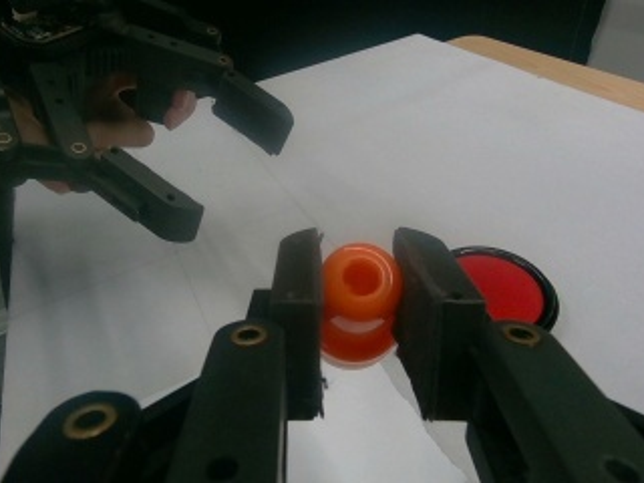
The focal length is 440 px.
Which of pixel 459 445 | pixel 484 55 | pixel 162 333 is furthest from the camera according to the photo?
pixel 484 55

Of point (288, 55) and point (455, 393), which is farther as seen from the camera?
point (288, 55)

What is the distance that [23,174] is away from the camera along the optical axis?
153 mm

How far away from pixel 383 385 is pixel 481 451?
14.1 centimetres

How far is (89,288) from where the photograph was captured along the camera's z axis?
278mm

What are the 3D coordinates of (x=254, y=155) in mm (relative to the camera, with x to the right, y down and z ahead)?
(-59, -75, 383)

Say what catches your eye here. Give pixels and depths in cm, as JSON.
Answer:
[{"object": "orange stamp", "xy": [359, 296], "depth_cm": 9.2}]

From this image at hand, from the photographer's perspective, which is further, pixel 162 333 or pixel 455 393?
pixel 162 333

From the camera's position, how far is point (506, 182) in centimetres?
31.6

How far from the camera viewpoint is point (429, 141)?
36.9 cm

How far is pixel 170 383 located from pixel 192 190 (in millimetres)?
177

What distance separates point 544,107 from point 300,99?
23.4 cm

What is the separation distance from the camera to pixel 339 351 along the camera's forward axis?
9.5 cm

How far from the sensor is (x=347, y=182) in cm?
33.8

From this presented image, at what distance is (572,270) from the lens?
0.247 m

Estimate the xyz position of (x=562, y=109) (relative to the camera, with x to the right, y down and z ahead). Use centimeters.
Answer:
(21.4, -11.7, 38.8)

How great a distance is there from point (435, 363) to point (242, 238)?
238mm

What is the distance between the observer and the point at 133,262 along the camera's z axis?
29.3 centimetres
